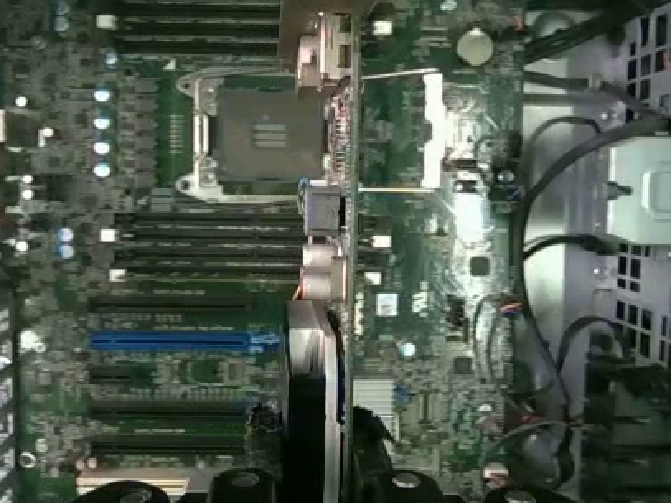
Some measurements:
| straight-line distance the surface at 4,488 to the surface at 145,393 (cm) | 9.1 |
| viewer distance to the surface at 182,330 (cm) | 36.5 |
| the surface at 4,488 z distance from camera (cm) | 34.5 |
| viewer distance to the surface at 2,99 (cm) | 34.2 |
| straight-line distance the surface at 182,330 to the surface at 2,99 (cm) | 16.3 |
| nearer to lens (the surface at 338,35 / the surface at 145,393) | surface at 338,35 |
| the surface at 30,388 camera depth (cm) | 36.1 |
